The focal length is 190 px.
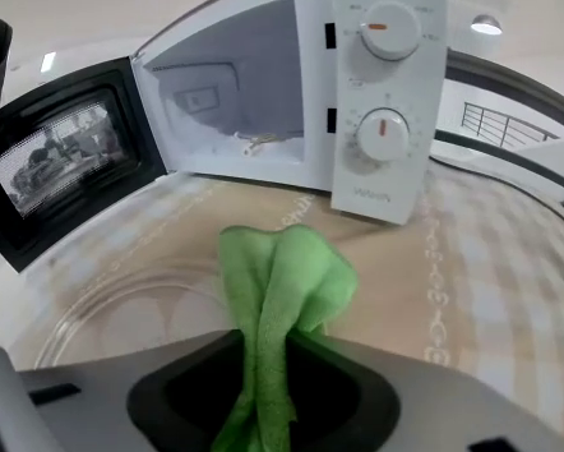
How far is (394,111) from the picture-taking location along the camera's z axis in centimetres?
12.4

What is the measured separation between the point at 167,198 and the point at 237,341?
0.977 feet

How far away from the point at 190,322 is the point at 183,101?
441mm

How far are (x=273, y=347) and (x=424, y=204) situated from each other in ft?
0.84

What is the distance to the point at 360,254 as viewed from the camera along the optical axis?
0.17m

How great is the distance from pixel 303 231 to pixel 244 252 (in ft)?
0.13

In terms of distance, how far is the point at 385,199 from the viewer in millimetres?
172

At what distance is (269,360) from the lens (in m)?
0.09

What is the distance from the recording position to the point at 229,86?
0.43 m

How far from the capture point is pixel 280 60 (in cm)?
35.1

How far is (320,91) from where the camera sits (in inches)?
6.66

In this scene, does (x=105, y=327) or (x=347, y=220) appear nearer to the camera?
(x=105, y=327)

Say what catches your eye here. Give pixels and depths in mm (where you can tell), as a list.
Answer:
- open microwave (388, 78): 113 mm
- glass turntable plate (120, 316)
- green microfibre cloth (283, 285): 104 mm
- checked tablecloth (514, 285)

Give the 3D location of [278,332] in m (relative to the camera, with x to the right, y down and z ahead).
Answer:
(-0.001, 0.056, 0.094)

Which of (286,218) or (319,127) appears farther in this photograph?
(286,218)

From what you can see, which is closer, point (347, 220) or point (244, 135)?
point (347, 220)

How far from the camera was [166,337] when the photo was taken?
0.379 feet

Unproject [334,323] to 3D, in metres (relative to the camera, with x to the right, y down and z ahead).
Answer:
(0.037, 0.067, 0.123)
